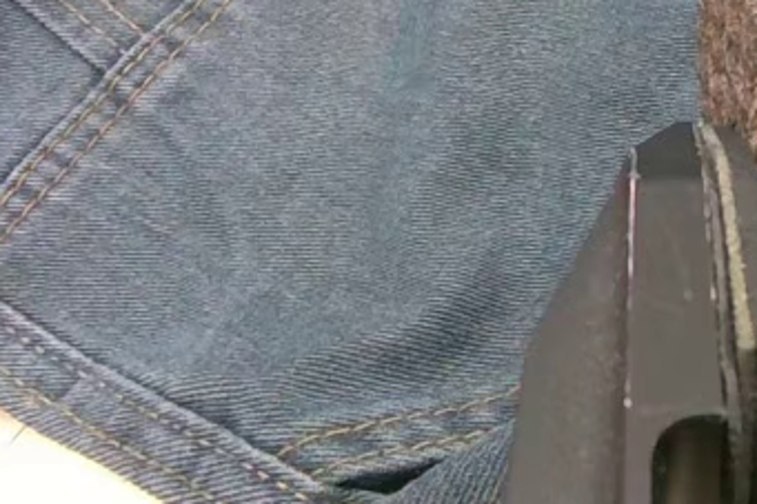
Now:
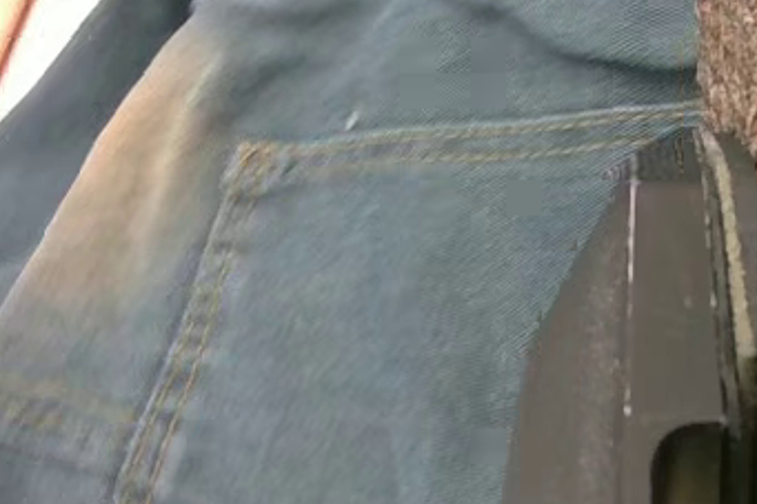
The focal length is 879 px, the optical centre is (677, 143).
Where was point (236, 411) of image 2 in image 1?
[244, 66]
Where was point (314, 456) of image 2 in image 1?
[307, 133]
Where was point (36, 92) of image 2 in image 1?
out of view
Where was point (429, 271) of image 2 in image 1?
[489, 17]
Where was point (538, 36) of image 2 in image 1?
out of view
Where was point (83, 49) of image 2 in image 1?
out of view
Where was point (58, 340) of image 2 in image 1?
out of view
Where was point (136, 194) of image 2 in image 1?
out of view
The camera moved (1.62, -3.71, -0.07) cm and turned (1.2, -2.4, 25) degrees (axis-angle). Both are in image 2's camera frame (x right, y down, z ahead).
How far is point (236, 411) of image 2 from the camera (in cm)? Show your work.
Match in image 1: (244, 66)
Lens distortion: small
Without the rotation = (244, 66) rotated by (-1.2, 2.4, -25) degrees = (299, 264)
Shift in y = 264 - 411 = -147 px
Pixels from centre = 264 - 143 = 121 px
Depth = (focal length × move down - pixels from centre × move ahead) / shift = (879 × (-3.71) - 121 × (-0.07)) / (-147) = (-3261.09 - (-8.47)) / (-147) = -3252.62 / (-147) = 22.1 cm
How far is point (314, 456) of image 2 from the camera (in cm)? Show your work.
Match in image 1: (307, 133)
Lens distortion: small
Without the rotation = (307, 133) rotated by (-1.2, 2.4, -25) degrees = (382, 298)
Shift in y = 298 - 456 = -158 px
Pixels from centre = 298 - 143 = 155 px
Depth = (focal length × move down - pixels from centre × move ahead) / shift = (879 × (-3.71) - 155 × (-0.07)) / (-158) = (-3261.09 - (-10.85)) / (-158) = -3250.24 / (-158) = 20.6 cm
